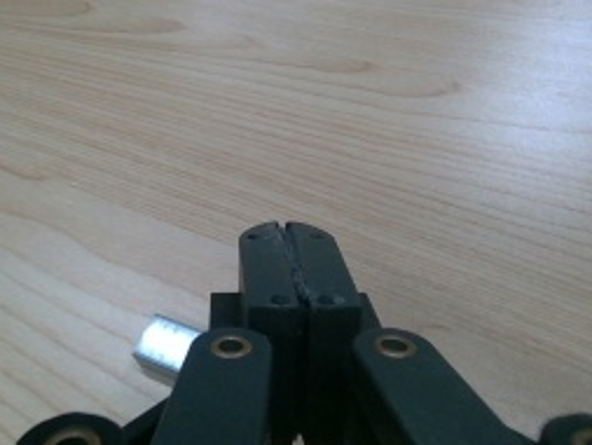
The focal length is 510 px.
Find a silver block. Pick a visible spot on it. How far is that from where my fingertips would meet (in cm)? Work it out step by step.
Where the fingertips would meet: at (282, 270), depth: about 11.2 cm
Silver block: at (164, 345), depth: about 12.9 cm
Ahead = object depth - fingertip depth = 12.9 - 11.2 = 1.7 cm
Right of the fingertips: about -2.8 cm
Down from the fingertips: about 2.0 cm
Straight-line distance = sqrt(ahead^2 + right^2 + down^2) = sqrt(1.7^2 + (-2.8)^2 + 2.0^2) = 3.8 cm
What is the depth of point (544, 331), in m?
0.13
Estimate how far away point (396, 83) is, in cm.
18.6
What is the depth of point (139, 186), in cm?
17.1
